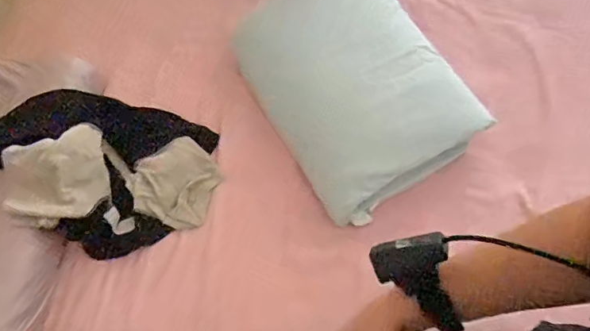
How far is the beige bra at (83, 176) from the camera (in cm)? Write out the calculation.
Edges: (6, 175), (221, 178)
Real size ~ 41.1 cm
Size in the image = sqrt((221 - 6)**2 + (178 - 175)**2) = 215 px
Focal length ~ 460 px
Distance = focal length * real size / size in the image = 460 * 41.1 / 215 = 87.9 cm
